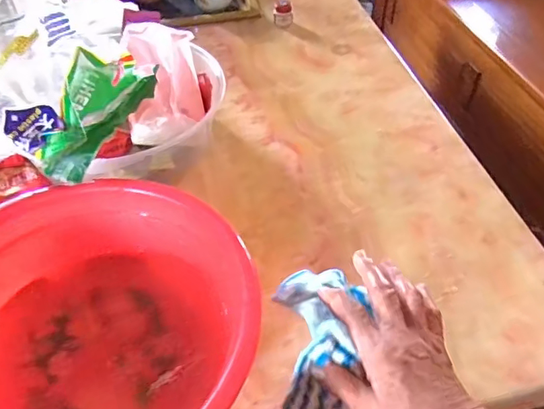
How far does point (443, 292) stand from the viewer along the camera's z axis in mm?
545

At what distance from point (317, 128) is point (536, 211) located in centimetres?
85.7

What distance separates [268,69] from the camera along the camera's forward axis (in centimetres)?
85.5

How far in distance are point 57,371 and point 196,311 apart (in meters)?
0.140

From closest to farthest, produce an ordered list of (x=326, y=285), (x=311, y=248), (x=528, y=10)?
1. (x=326, y=285)
2. (x=311, y=248)
3. (x=528, y=10)

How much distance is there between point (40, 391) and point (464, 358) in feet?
1.322

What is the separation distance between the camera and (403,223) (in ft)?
2.017

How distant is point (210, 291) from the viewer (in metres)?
0.518

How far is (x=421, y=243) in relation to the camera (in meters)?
0.593

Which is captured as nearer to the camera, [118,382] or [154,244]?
[118,382]

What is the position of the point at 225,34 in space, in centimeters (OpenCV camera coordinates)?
(-8.7, -31.8, 94.2)

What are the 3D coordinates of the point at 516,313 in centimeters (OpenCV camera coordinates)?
(26.0, 11.5, 53.1)

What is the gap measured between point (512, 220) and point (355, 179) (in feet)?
0.656

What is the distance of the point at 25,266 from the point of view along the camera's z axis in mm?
519

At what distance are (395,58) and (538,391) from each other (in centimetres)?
60.0

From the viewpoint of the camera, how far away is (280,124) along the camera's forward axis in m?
0.748

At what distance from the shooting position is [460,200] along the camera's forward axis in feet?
2.094

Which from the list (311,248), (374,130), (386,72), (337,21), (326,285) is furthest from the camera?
(337,21)

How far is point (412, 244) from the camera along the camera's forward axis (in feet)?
1.942

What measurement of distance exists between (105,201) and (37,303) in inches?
4.98

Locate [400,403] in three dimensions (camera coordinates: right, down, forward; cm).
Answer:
(8.9, 13.7, 34.6)

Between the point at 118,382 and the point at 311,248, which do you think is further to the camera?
the point at 311,248
